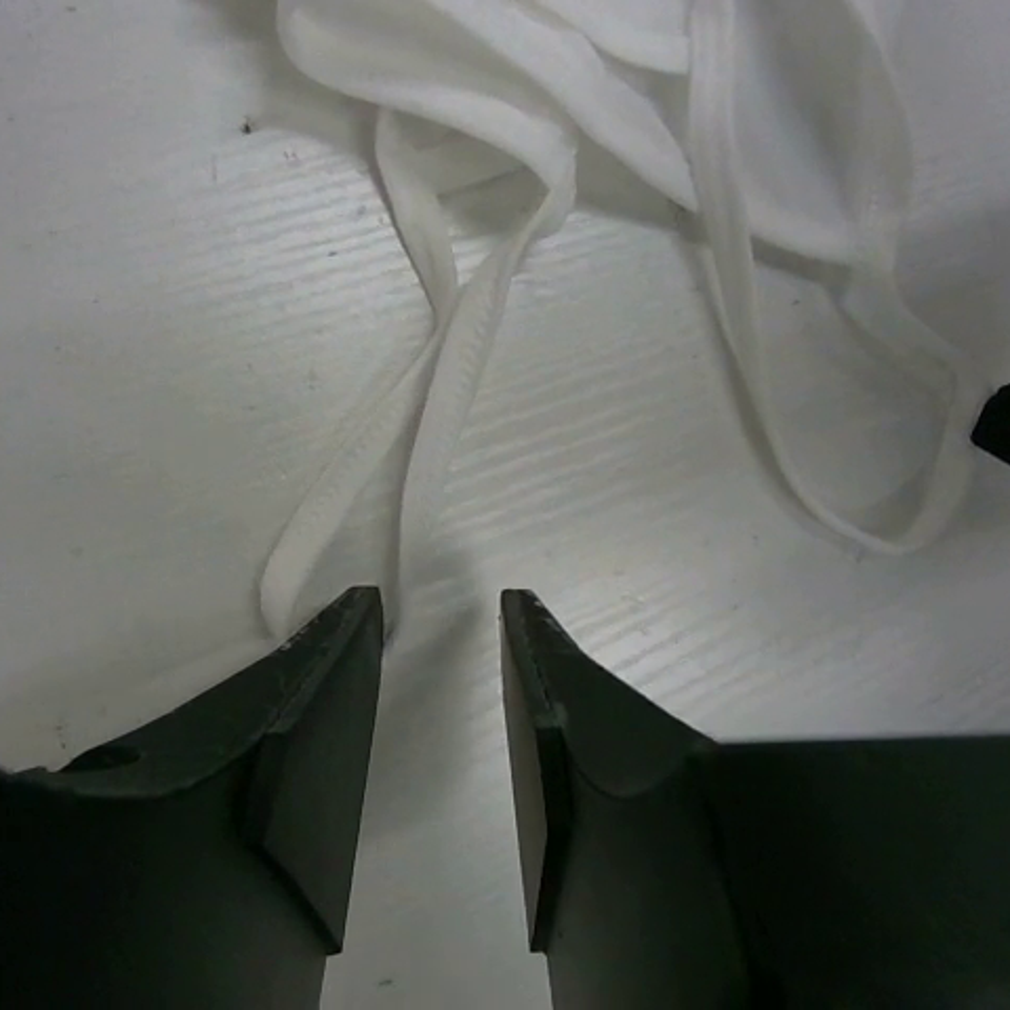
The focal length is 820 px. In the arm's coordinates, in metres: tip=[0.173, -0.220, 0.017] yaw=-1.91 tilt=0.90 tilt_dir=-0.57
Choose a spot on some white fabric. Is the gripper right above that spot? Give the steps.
White fabric: pixel (756, 110)
Spot straight below the gripper: (422, 601)
Gap right in the image ≈ 0.072 m
Gap up in the image ≈ 0.103 m
Image right, in the arm's axes = (cos(yaw), sin(yaw)) = (cos(-1.91), sin(-1.91)) = (-0.333, -0.943)
Image up, in the arm's axes = (-sin(yaw), cos(yaw)) = (0.943, -0.333)
Move = gap right × image right + gap up × image up = 0.072 × (-0.333, -0.943) + 0.103 × (0.943, -0.333) = (0.073, -0.102) m
Goal = tip + move = (0.173, -0.220) + (0.073, -0.102) = (0.246, -0.322) m
Length of the move = √(0.073² + (-0.102)²) = 0.125 m
Lined up (within 0.02 m)? 0.125 ≥ 0.02, so no
